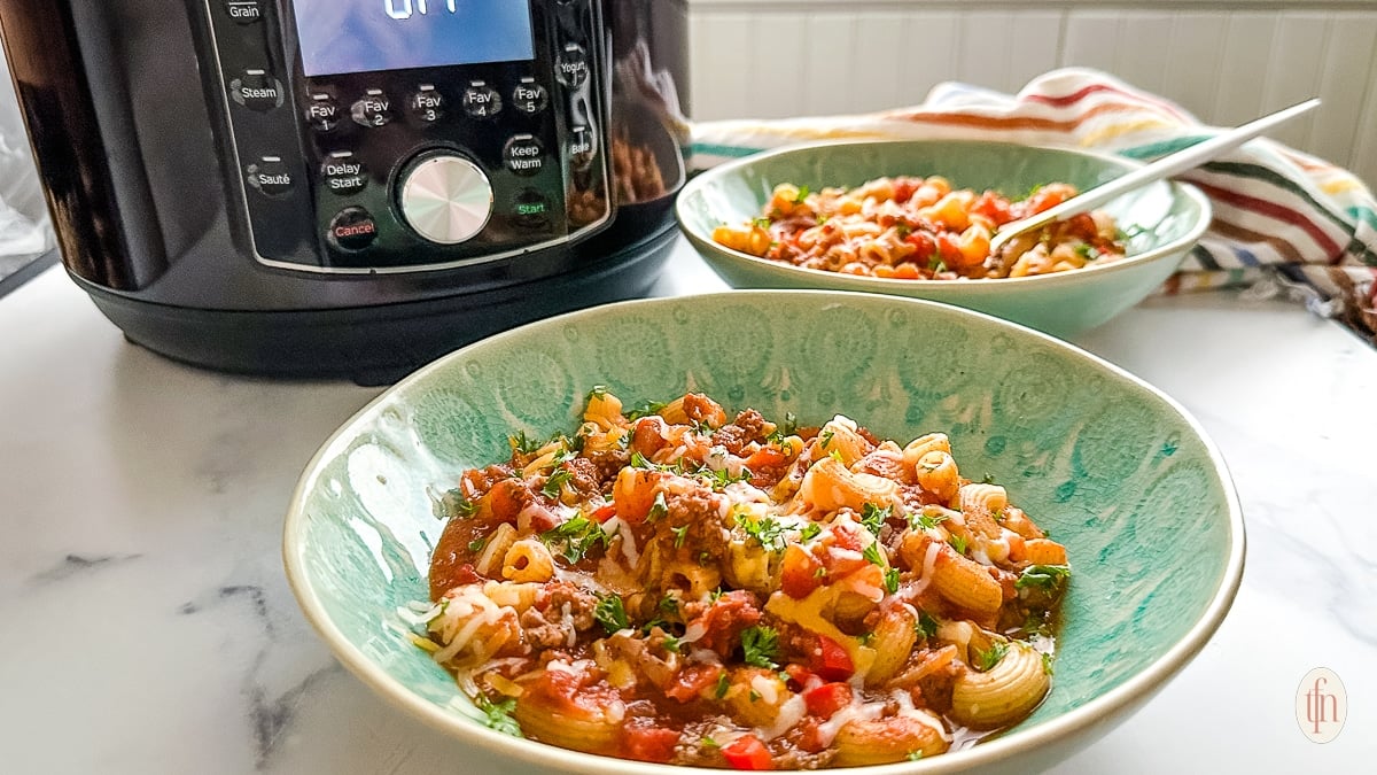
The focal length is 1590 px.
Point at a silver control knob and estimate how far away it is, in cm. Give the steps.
Pixel: (445, 199)
Edges: (402, 178), (488, 218)
Apparent size = sqrt((488 - 402)^2 + (218 - 178)^2) = 95 px
Real size ≈ 3.5 cm
Distance = focal length * real size / apparent size = 1590 * 3.5 / 95 = 58.6 cm
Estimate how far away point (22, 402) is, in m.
0.660
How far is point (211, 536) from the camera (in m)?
0.559
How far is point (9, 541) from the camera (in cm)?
55.9
